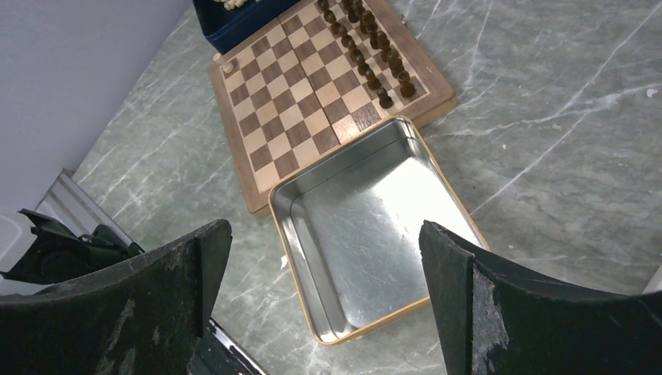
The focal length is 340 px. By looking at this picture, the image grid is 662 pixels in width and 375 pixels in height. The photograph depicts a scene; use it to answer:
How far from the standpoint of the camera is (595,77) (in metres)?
0.35

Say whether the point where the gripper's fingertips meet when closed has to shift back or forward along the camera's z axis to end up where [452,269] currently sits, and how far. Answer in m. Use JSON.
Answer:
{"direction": "back", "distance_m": 0.044}

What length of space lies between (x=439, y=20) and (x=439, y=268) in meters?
0.42

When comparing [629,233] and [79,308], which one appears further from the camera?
[629,233]

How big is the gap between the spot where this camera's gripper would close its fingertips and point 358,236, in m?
0.24

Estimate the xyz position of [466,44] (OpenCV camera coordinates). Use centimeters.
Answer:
(16.2, -17.6, 42.1)

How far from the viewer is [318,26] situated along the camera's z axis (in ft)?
1.61

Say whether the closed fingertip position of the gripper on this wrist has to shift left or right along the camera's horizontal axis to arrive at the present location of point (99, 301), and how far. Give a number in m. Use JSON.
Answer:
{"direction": "left", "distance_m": 0.043}

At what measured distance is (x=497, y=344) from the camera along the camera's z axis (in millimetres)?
76

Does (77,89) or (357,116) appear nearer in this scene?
(357,116)

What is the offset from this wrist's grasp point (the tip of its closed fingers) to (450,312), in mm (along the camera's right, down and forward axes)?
(42, 22, -41)

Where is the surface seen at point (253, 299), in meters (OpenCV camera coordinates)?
(-0.103, 0.140, 0.416)

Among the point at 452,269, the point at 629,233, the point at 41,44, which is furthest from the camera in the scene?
the point at 41,44

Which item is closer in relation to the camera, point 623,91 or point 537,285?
point 537,285

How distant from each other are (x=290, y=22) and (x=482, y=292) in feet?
1.72

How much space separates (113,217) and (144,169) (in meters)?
0.09

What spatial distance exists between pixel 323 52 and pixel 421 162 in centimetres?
21.2

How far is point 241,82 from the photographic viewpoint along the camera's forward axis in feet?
1.69

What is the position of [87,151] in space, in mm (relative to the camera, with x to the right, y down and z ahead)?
(-495, -67, 666)

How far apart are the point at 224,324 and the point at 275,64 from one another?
1.194ft

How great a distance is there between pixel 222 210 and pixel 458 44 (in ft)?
1.27

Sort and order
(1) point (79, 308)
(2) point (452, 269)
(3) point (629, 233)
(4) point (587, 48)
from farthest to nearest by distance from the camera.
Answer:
1. (4) point (587, 48)
2. (3) point (629, 233)
3. (2) point (452, 269)
4. (1) point (79, 308)

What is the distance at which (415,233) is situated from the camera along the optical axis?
36.6cm

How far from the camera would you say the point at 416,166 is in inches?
15.42

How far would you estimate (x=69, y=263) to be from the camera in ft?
1.32

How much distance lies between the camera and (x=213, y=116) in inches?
21.71

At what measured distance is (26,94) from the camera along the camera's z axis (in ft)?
1.87
